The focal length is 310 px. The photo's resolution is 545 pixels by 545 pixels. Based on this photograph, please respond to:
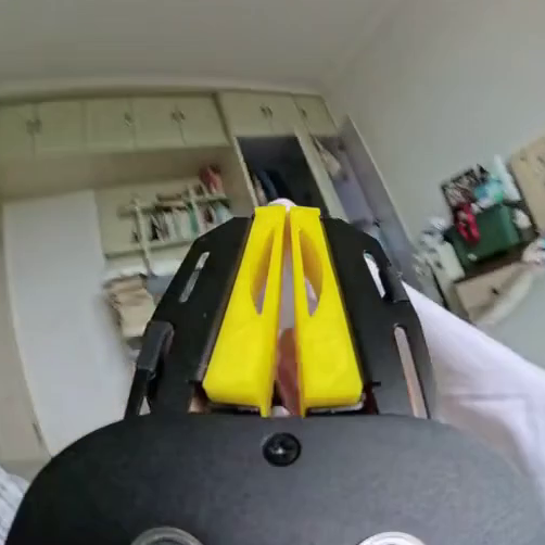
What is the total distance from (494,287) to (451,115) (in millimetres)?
1479

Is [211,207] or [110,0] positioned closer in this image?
[110,0]

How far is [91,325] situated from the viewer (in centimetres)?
256.2

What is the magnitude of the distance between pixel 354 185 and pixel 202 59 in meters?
2.046

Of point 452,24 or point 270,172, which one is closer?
point 452,24

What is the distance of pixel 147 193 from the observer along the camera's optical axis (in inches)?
114.78

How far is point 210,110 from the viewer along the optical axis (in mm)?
2706

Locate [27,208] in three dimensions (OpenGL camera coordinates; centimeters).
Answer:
(-242.8, 51.1, -246.9)

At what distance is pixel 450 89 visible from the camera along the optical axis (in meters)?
2.018

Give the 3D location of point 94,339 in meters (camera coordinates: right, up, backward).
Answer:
(-1.593, -0.651, -2.553)

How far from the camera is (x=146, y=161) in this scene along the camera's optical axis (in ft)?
8.471

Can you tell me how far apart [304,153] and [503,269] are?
6.697 ft

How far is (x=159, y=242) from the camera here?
8.942 ft

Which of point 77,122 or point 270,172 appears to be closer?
point 77,122

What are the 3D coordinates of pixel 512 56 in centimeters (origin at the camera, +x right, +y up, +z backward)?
(181.9, 152.1, -148.3)

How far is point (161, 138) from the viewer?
248.4 centimetres

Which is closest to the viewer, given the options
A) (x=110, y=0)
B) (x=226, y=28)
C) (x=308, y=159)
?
(x=110, y=0)

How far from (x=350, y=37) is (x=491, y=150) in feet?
5.976

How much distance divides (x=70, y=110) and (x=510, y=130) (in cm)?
369.8

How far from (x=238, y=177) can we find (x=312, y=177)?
0.709 m

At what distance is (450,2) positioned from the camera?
1658 millimetres

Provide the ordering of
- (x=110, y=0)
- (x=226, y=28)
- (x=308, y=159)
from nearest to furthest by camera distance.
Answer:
(x=110, y=0) → (x=226, y=28) → (x=308, y=159)

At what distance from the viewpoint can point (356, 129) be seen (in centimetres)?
296.6
